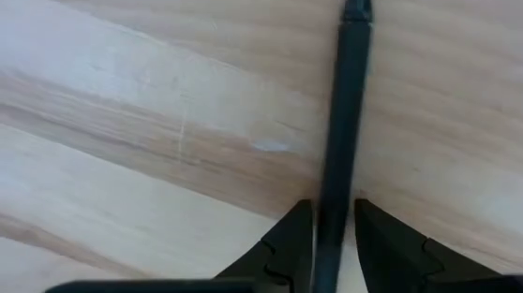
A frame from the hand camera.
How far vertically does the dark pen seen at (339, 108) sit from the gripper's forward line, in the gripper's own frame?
Up: 3.7 centimetres.
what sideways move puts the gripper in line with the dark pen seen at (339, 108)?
Right: 0.2 centimetres.
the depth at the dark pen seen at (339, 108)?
9.7 centimetres.
